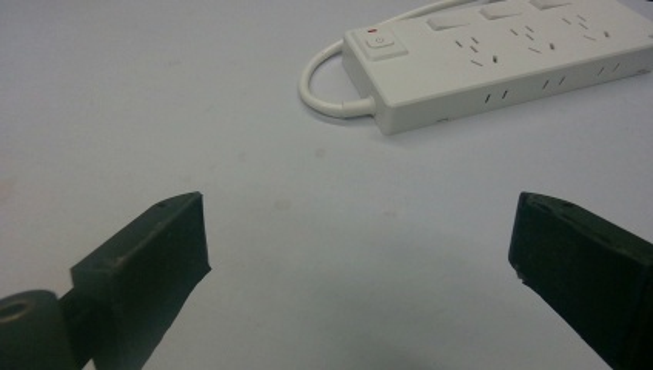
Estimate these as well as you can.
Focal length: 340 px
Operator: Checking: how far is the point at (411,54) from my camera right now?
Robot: 22.3 cm
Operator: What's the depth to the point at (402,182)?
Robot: 19.1 cm
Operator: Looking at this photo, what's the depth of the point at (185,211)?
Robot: 8.0 cm
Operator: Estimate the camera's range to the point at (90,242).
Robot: 17.3 cm
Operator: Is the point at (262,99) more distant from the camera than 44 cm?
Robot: no
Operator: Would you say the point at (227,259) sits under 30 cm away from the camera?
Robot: yes
